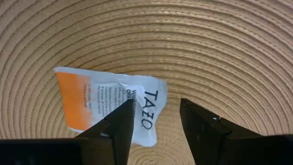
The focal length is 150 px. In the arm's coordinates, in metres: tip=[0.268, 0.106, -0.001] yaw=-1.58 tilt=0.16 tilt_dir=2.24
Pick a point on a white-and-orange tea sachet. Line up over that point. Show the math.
White-and-orange tea sachet: pixel (109, 103)
Spot straight below the gripper: (160, 103)
Offset right in the image ≈ -0.039 m
Offset up in the image ≈ -0.001 m
Image right, in the arm's axes = (cos(yaw), sin(yaw)) = (cos(-1.58), sin(-1.58)) = (-0.009, -1.000)
Image up, in the arm's axes = (-sin(yaw), cos(yaw)) = (1.000, -0.009)
Move = offset right × image right + offset up × image up = -0.039 × (-0.009, -1.000) + (-0.001) × (1.000, -0.009) = (-0.001, 0.039) m
Goal = tip + move = (0.268, 0.106) + (-0.001, 0.039) = (0.267, 0.145) m
Distance to move = √((-0.001)² + 0.039²) = 0.039 m
Lined up before the move (within 0.02 m)? 0.039 ≥ 0.02, so no
